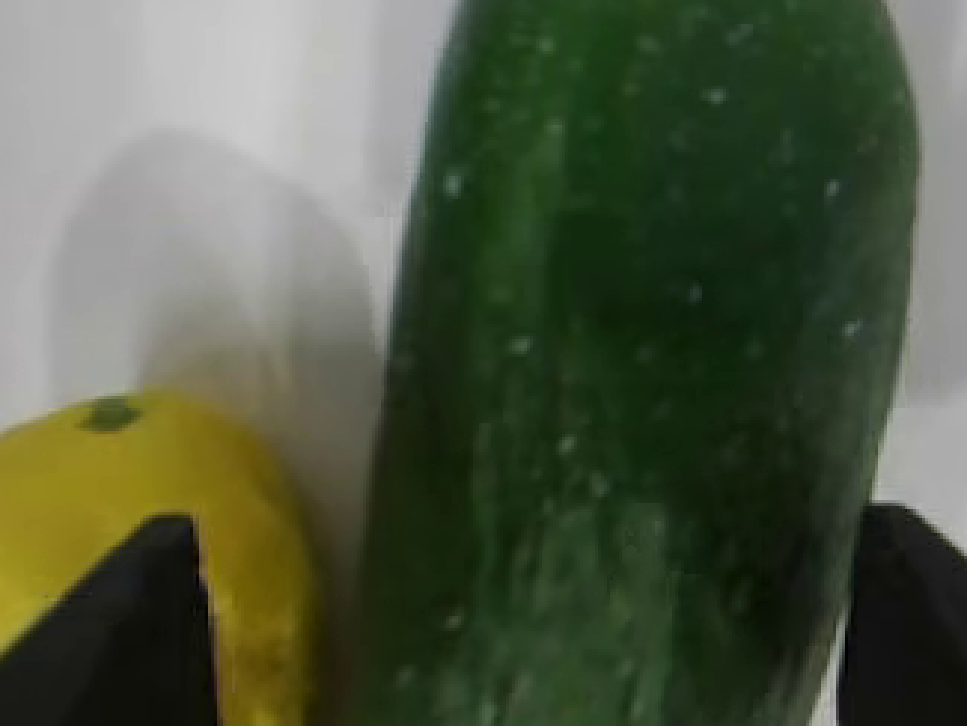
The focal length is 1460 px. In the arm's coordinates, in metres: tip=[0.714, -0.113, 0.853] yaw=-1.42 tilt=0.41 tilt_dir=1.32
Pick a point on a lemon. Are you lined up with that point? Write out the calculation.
Lemon: at (251, 673)
Where the gripper would land: (676, 411)
Gap right in the image ~ -0.043 m
Gap up in the image ~ -0.030 m
Image right, in the arm's axes = (cos(yaw), sin(yaw)) = (cos(-1.42), sin(-1.42)) = (0.150, -0.989)
Image up, in the arm's axes = (-sin(yaw), cos(yaw)) = (0.989, 0.150)
Move = gap right * image right + gap up * image up = -0.043 * (0.150, -0.989) + (-0.030) * (0.989, 0.150) = (-0.036, 0.038) m
Target = tip + move = (0.714, -0.113) + (-0.036, 0.038) = (0.678, -0.075) m
Length of the move = sqrt((-0.036)**2 + 0.038**2) = 0.052 m
Lined up (within 0.02 m)? 0.052 >= 0.02, so no
